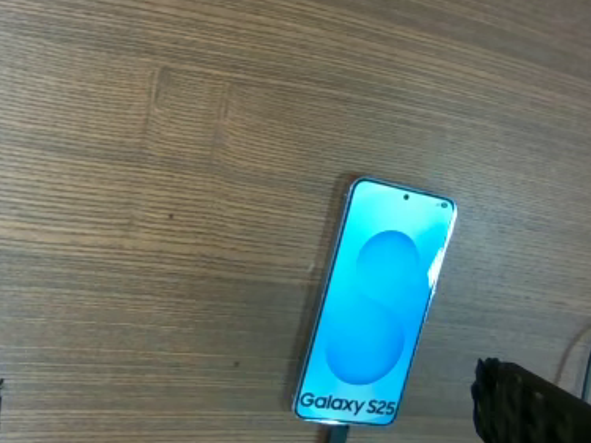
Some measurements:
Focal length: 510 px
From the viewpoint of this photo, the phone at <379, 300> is 30.7 cm away.
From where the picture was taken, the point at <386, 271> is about 30.5 cm away.
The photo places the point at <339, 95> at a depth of 28.5 cm.
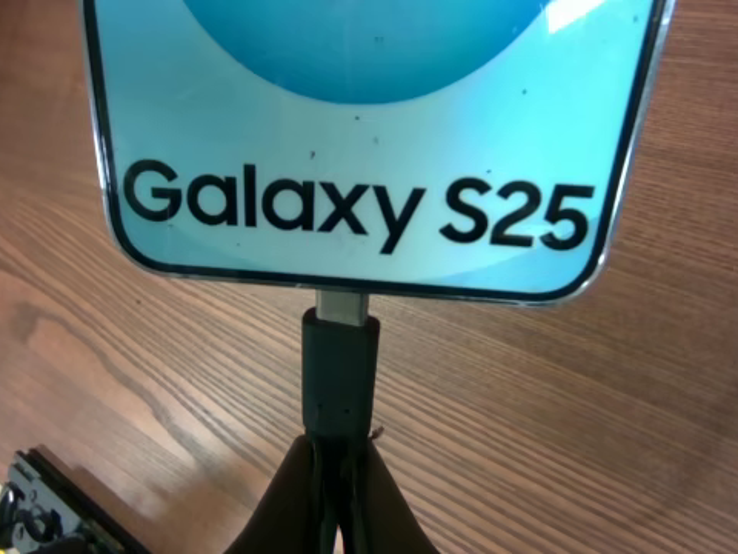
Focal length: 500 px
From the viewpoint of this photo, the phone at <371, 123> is 6.3 cm away.
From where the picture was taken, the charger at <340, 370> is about 8.3 cm away.
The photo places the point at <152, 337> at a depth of 43.0 cm.
